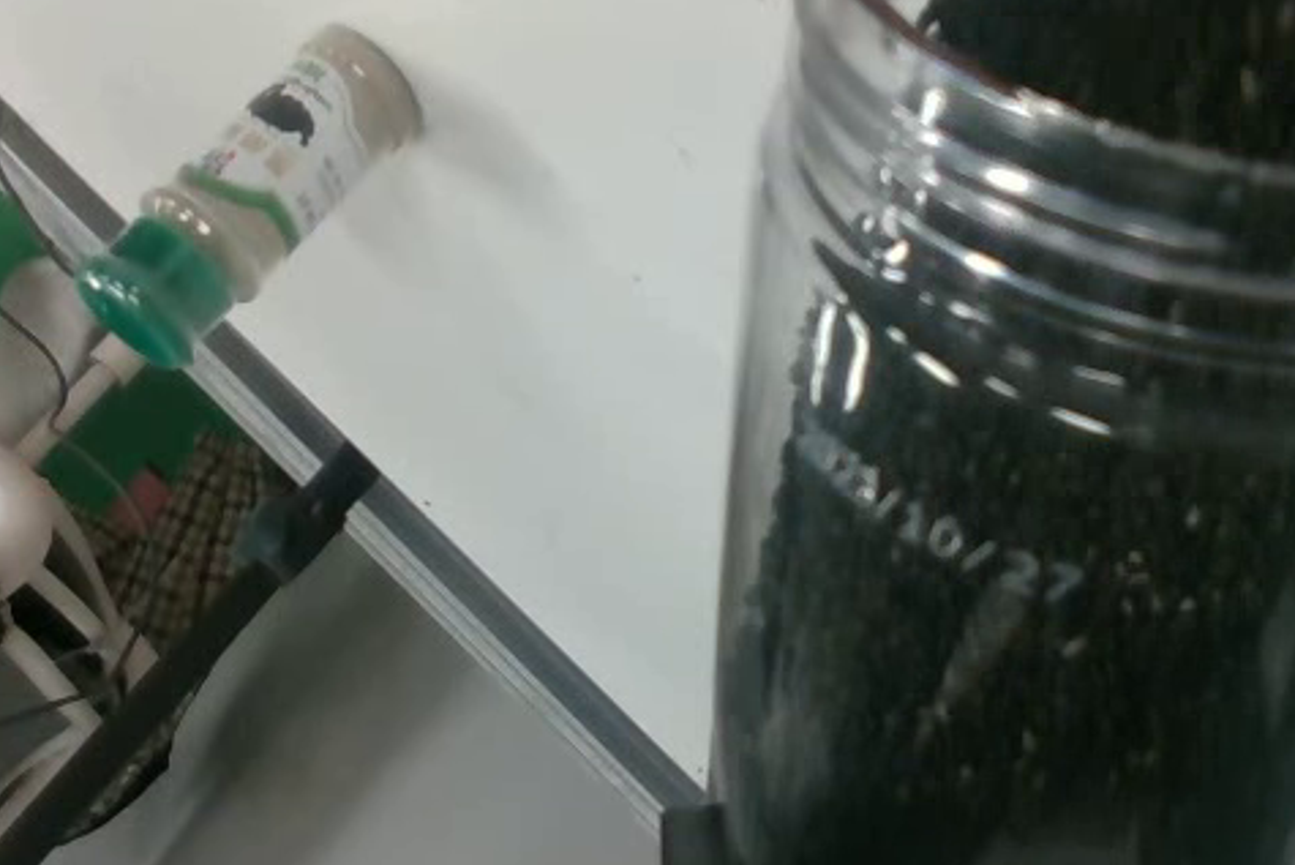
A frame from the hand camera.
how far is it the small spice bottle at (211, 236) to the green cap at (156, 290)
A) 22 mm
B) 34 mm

A)

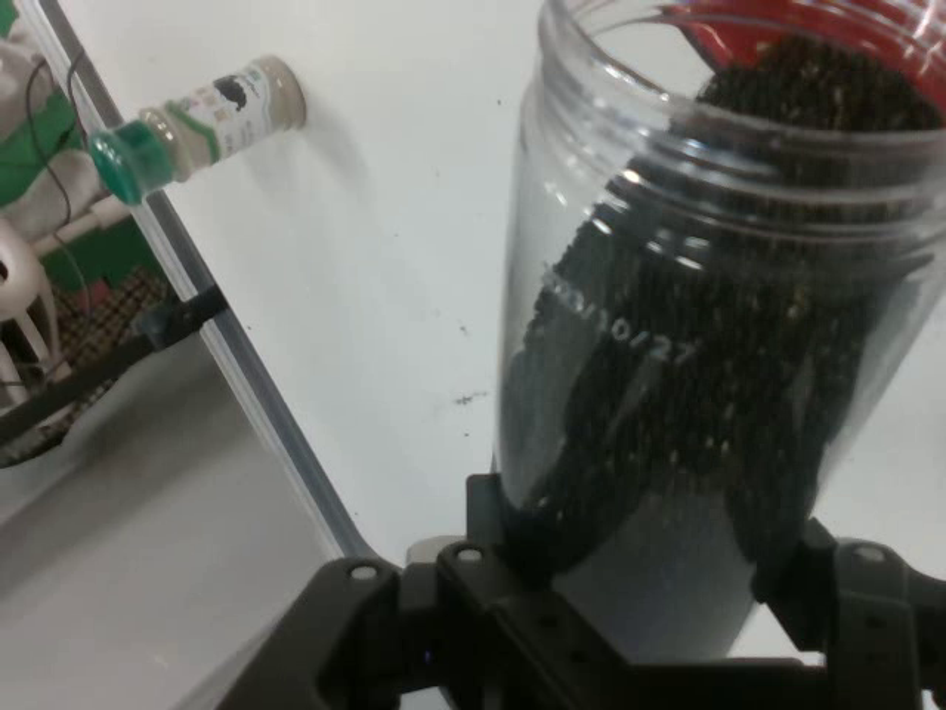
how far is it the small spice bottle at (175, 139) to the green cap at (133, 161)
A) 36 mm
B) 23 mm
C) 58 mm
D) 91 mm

B)

